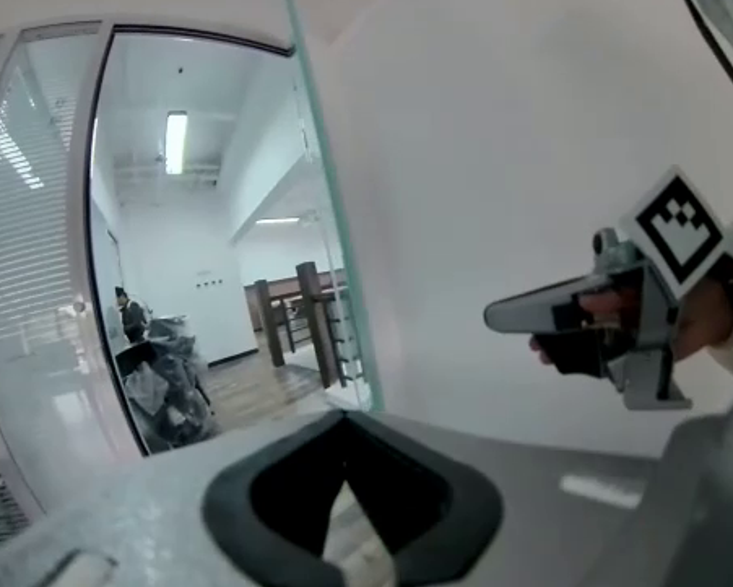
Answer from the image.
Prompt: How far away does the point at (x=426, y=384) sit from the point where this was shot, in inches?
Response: 43.6 in

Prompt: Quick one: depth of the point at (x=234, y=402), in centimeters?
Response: 206.2 cm

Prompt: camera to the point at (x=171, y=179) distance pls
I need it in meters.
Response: 2.897 m

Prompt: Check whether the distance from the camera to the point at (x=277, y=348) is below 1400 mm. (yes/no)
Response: no

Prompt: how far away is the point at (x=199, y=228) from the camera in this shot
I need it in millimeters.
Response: 3419 mm

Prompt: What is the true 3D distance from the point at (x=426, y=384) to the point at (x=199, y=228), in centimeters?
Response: 413.4 cm

